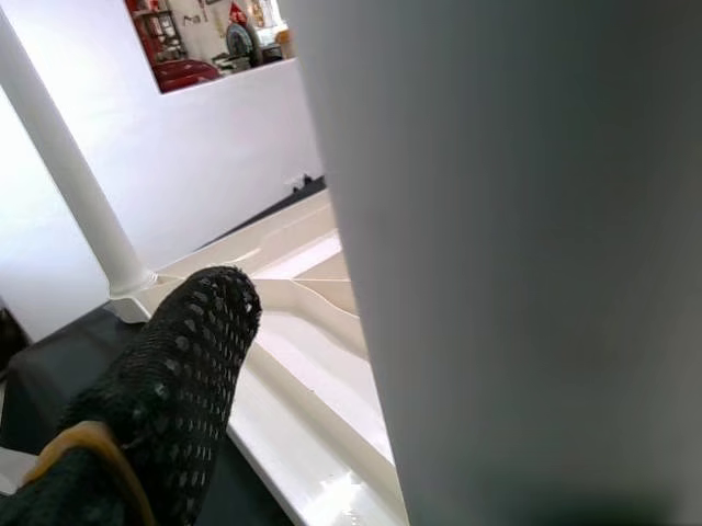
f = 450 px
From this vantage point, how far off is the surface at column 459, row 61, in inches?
2.4 inches

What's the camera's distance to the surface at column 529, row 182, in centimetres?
6.5 centimetres

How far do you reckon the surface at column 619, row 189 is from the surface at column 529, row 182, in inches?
0.5 inches

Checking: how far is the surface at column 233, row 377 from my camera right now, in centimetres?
8.3 centimetres

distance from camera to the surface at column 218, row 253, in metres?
0.441 metres

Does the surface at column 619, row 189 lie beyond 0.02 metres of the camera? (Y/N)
Y

